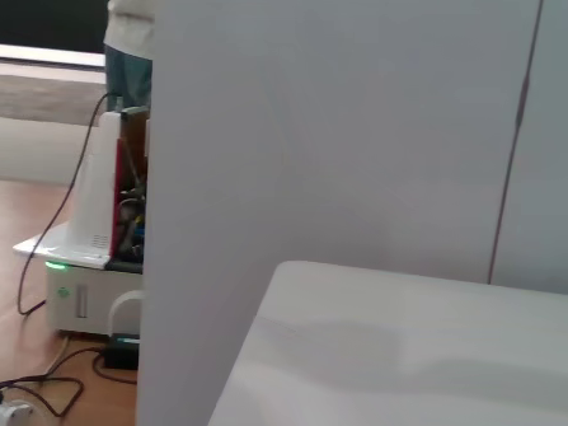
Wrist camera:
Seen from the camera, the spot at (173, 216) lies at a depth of 77 cm.
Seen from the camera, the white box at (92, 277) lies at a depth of 180 cm.
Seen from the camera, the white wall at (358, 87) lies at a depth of 71 cm.
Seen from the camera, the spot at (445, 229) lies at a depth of 74 cm.
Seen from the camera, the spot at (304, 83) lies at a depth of 72 cm.
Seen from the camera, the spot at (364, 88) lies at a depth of 71 cm.
